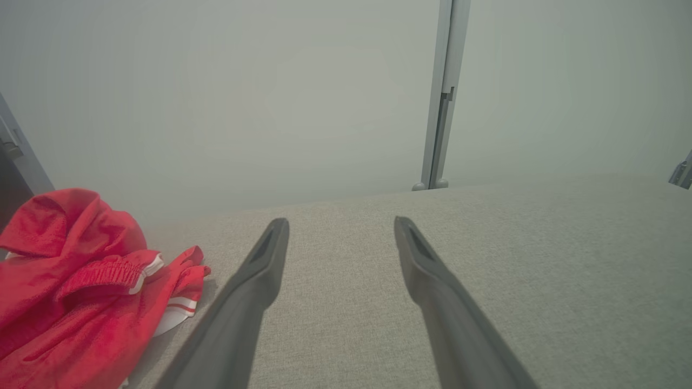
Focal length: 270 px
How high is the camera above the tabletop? Approx. 8.6 in
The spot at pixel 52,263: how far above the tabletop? Approx. 3.8 in
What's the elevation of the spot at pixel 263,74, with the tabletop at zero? Approx. 7.5 in
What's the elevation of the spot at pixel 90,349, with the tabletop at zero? Approx. 1.6 in
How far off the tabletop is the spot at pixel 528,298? Approx. 0.0 in
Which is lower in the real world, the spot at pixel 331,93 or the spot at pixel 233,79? The spot at pixel 331,93
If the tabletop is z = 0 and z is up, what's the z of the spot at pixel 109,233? Approx. 3.5 in
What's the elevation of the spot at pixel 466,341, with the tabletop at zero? Approx. 6.3 in
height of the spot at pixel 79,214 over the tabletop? Approx. 4.5 in
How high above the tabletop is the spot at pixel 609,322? Approx. 0.0 in
